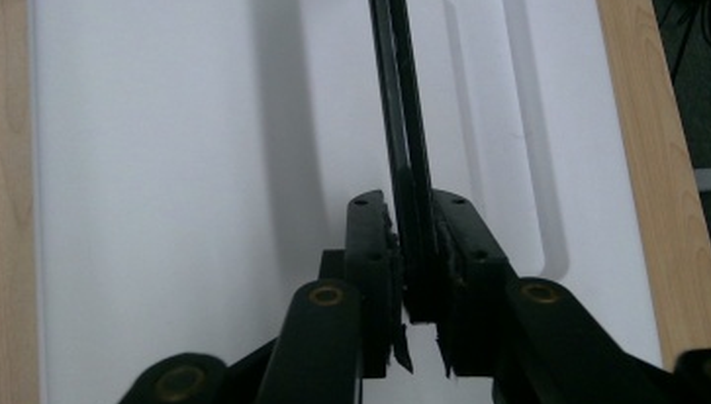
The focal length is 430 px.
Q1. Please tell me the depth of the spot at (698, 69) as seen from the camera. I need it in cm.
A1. It's roughly 124.1 centimetres from the lens.

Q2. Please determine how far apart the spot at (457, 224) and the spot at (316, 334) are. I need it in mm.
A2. About 41 millimetres, straight-line.

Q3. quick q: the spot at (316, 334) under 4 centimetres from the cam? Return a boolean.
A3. false

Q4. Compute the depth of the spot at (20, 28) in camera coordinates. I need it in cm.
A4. The camera is 23.0 centimetres from the spot at (20, 28).

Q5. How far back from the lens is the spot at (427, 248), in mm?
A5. Maybe 92 millimetres.

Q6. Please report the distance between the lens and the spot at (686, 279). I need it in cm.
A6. Maybe 33.2 centimetres.

